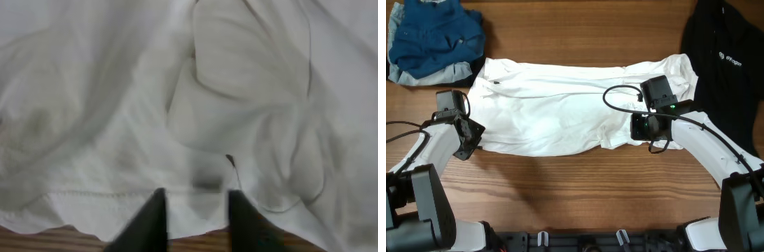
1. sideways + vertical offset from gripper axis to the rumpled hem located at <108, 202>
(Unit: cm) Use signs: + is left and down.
[+4.9, +3.1]
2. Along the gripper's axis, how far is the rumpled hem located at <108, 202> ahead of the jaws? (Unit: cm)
3.0
